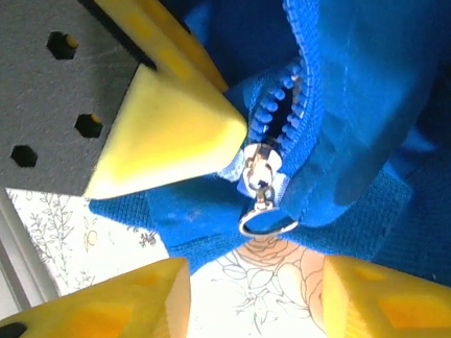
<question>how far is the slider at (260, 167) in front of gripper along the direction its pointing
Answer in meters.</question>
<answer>Roughly 0.025 m.</answer>
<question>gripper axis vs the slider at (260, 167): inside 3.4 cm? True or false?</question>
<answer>True</answer>
